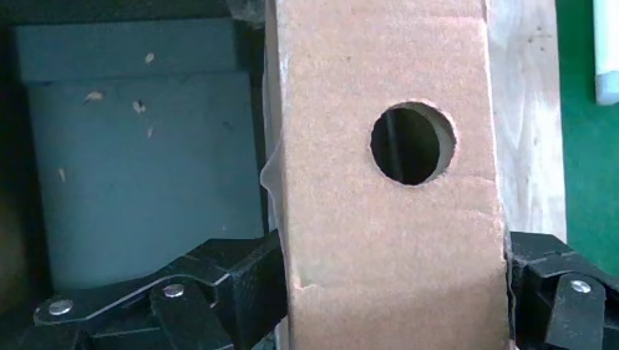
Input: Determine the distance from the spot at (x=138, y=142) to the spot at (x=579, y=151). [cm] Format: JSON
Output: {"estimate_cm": 104.1}
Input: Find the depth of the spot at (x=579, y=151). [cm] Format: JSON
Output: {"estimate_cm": 116.1}
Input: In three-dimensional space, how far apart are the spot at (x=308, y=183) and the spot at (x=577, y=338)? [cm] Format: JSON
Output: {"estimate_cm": 6.2}
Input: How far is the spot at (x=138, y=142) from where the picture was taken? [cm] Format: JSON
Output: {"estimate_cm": 41.6}
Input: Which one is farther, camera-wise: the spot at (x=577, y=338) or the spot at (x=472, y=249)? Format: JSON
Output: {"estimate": "spot at (x=472, y=249)"}
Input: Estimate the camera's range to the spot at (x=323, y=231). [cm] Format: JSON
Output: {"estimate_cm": 12.1}
